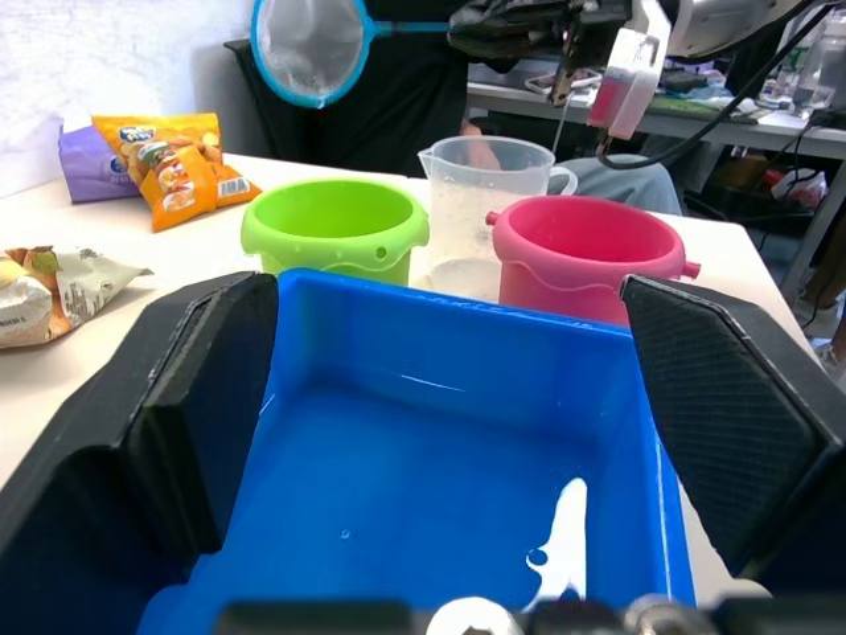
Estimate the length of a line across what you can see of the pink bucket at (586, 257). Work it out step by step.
Real size: about 11.5 cm
Endpoints: (493, 242), (694, 276)
Size in the image = sqrt((694 - 493)^2 + (276 - 242)^2) = 204 px
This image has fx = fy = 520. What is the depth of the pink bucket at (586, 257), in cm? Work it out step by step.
Distance = focal length * real size / size in the image = 520 * 11.5 / 204 = 29.3 cm
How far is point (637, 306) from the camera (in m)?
0.093
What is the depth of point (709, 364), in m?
0.071
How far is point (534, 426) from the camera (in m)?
0.267
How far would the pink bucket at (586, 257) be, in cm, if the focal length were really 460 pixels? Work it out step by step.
Distance = focal length * real size / size in the image = 460 * 11.5 / 204 = 25.9 cm
